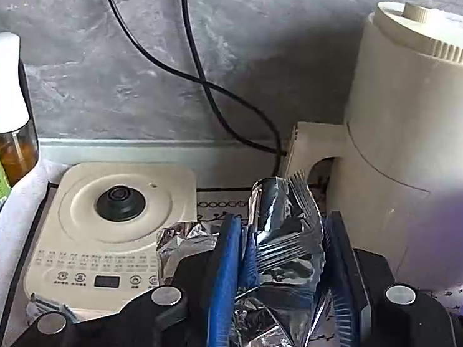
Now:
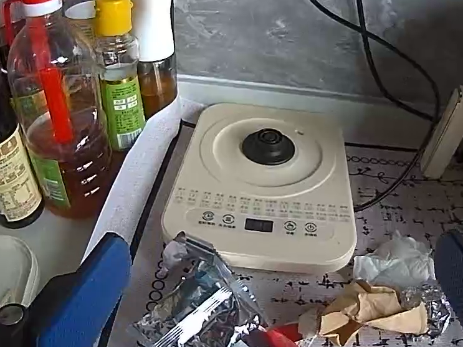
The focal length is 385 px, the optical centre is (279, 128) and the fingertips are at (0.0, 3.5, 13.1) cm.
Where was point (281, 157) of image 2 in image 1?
[132, 212]
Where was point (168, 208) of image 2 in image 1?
[29, 271]
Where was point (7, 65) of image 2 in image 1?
out of view
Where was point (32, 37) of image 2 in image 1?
out of view
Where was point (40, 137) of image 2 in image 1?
out of view
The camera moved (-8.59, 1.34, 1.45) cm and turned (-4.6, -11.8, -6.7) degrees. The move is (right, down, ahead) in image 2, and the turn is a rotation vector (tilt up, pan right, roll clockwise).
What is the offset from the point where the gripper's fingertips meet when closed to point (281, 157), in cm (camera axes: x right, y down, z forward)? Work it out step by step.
Match in image 1: (132, 212)
Lens distortion: too large to triangulate
Depth: about 39.8 cm
Right of the camera = (x - centre x) * depth / focal length = (281 - 279) * 39.8 / 385 = 0.2 cm
Down from the camera = (y - centre y) * depth / focal length = (157 - 128) * 39.8 / 385 = 3.0 cm
Offset = (right, down, depth) - fingertips = (0.2, 3.0, 39.8) - (0.0, 3.5, 13.1) = (0.2, -0.5, 26.7) cm
Would the fingertips close on that exact spot? no
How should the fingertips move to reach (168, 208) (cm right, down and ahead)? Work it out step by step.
Match in image 1: (29, 271)
Lens distortion: too large to triangulate
Depth: about 32.6 cm
Right of the camera: about -9.8 cm
Down from the camera: about 7.1 cm
Offset = (right, down, depth) - fingertips = (-9.8, 7.1, 32.6) - (0.0, 3.5, 13.1) = (-9.8, 3.6, 19.5) cm
Would the fingertips close on that exact spot? no
